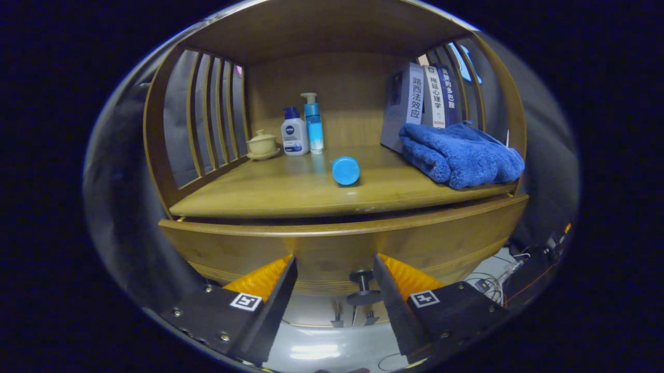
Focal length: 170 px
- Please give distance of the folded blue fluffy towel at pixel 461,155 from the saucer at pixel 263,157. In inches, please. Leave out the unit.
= 16.0
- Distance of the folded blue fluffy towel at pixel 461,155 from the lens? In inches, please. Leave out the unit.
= 5.7
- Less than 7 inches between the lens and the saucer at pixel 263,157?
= No
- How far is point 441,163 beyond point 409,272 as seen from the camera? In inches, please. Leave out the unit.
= 2.4
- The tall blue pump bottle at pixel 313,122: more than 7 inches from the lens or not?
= Yes
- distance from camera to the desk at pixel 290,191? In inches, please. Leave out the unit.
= 7.6
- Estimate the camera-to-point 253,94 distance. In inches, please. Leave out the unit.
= 14.8
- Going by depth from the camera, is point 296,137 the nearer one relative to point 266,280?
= No
